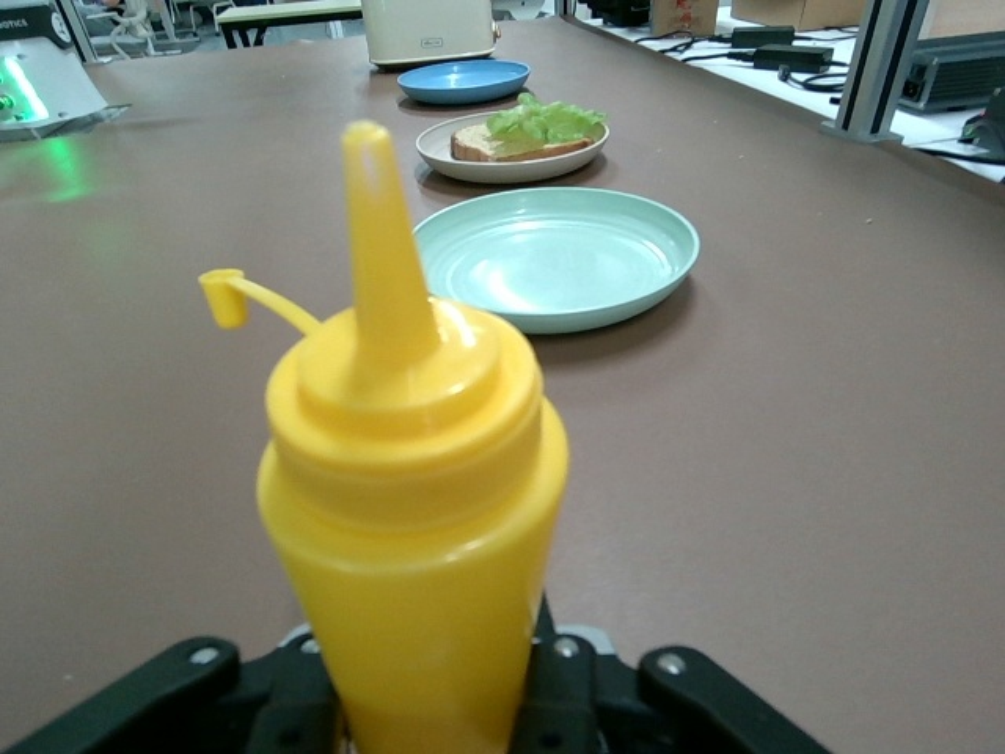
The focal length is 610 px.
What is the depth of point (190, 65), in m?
1.31
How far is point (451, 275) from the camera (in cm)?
41.5
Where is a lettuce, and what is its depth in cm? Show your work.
Position in the image: (531, 121)
Edges: (494, 115), (599, 124)
Apparent size = √((599 - 494)² + (124 - 115)²) = 105 px
Real size ≈ 10.5 cm
Distance = focal length × real size / apparent size = 610 × 10.5 / 105 = 61.0 cm
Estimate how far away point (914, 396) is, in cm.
30.1
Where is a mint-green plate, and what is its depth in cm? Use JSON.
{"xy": [559, 259], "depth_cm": 43.1}
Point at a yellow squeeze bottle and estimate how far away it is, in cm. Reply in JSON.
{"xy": [413, 470], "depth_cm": 6.6}
